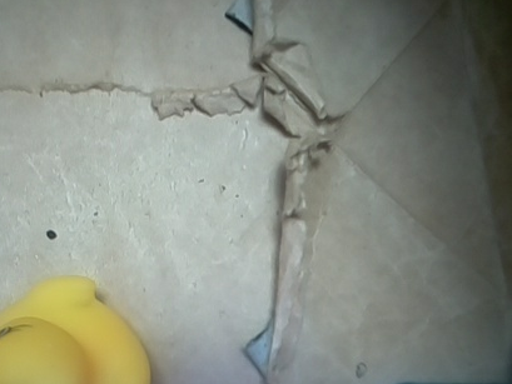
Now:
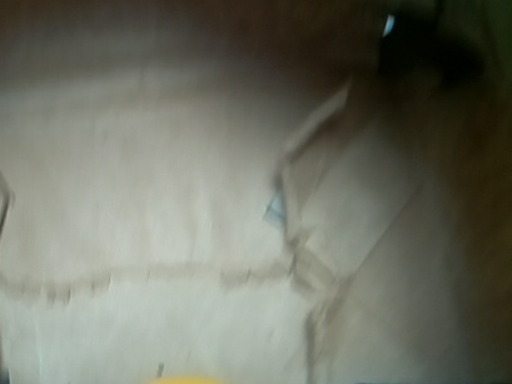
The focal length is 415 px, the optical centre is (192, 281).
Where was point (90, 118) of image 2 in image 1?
out of view
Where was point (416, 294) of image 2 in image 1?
[432, 149]
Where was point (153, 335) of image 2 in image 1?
[41, 183]
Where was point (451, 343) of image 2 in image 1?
[476, 220]
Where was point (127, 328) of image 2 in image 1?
[1, 170]
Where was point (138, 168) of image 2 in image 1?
out of view
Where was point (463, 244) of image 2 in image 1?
[498, 83]
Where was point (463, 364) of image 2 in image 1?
[491, 250]
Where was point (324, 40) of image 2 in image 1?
out of view
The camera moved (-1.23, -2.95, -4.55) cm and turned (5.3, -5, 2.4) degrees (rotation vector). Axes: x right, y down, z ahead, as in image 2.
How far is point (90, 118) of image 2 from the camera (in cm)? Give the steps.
Match in image 1: out of view, so can't triangulate
Depth by eye: about 15.1 cm
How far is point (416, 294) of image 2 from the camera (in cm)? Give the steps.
Match in image 1: (432, 149)
Lens distortion: too large to triangulate
Depth by eye: about 13.7 cm
